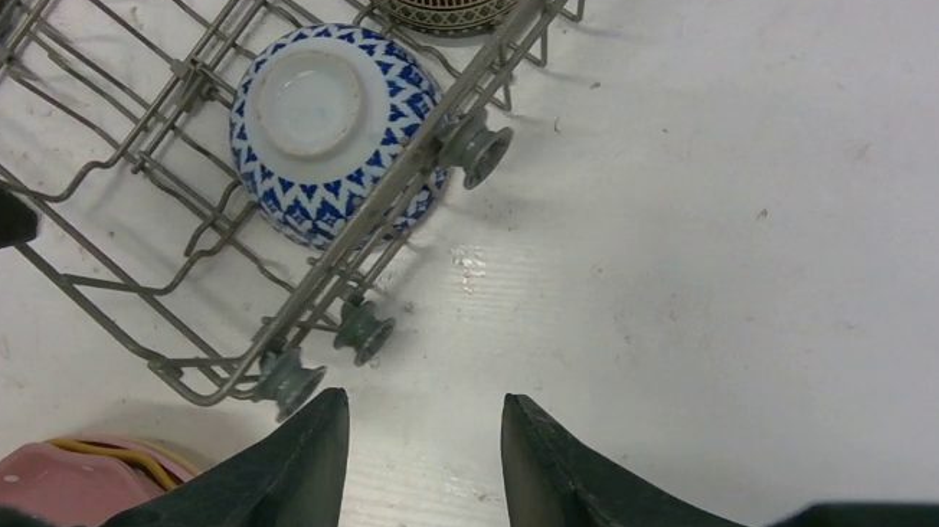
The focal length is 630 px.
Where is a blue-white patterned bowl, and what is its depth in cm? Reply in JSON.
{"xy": [334, 92], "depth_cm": 26.8}
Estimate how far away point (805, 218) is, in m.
0.304
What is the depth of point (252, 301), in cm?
34.4
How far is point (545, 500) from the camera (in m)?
0.092
